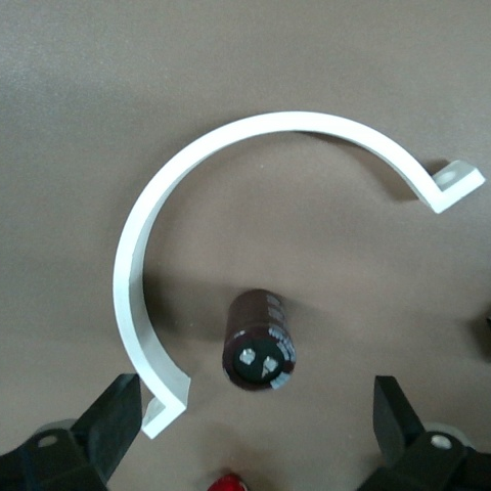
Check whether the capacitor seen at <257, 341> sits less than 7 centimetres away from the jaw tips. yes
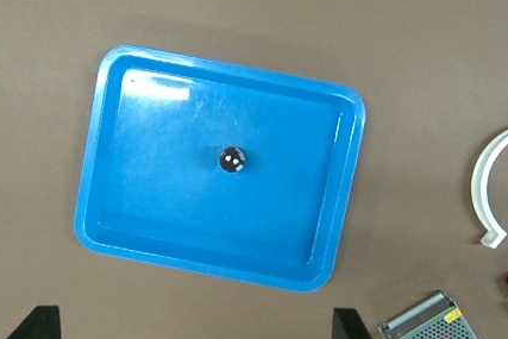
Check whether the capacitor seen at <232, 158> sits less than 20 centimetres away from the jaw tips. no
